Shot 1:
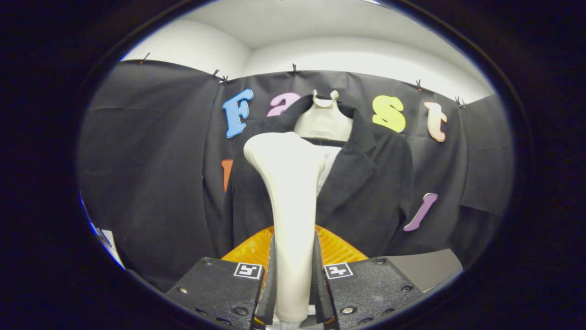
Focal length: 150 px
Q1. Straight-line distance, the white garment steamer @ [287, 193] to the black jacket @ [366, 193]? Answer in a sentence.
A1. The segment joining the white garment steamer @ [287, 193] and the black jacket @ [366, 193] has a length of 17.6 cm.

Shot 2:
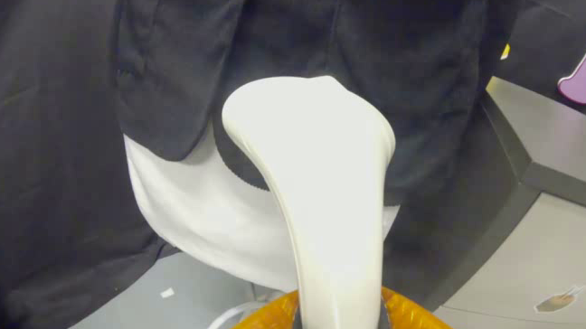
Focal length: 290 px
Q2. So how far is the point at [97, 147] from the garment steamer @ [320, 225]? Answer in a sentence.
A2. Measured point to point, the point at [97, 147] and the garment steamer @ [320, 225] are 98.4 cm apart.

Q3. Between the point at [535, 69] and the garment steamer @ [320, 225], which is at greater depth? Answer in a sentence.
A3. From the camera's viewpoint, the farther of the point at [535, 69] and the garment steamer @ [320, 225] is the point at [535, 69].

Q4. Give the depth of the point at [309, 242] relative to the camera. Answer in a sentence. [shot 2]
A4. The distance between the lens and the point at [309, 242] is 11.6 cm.

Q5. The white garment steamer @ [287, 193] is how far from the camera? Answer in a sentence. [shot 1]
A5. In camera coordinates, the white garment steamer @ [287, 193] has a depth of 11.7 cm.

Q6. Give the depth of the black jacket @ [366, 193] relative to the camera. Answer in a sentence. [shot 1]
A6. The depth at the black jacket @ [366, 193] is 23.5 cm.

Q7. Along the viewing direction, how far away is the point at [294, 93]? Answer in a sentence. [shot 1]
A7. Along the camera's viewing axis, the point at [294, 93] is 74.3 cm out.

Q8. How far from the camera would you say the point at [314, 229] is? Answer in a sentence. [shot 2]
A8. From the lens, the point at [314, 229] is about 11.8 cm away.

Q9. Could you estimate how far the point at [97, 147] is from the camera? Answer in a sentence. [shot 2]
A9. Seen from the camera, the point at [97, 147] lies at a depth of 81.7 cm.

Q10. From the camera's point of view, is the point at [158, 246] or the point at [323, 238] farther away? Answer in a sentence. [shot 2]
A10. Seen from the camera, of the point at [323, 238] and the point at [158, 246] the further one is the point at [158, 246].

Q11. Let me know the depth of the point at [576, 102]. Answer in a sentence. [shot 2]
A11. The image puts the point at [576, 102] at a depth of 47.7 cm.

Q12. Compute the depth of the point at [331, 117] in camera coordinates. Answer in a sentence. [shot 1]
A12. From the lens, the point at [331, 117] is about 27.7 cm away.

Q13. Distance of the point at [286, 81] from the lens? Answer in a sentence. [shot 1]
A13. Measured from the camera, the point at [286, 81] is 76.5 cm away.

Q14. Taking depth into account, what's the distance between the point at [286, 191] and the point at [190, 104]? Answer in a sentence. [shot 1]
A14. The point at [286, 191] and the point at [190, 104] sit about 95.8 cm from each other.

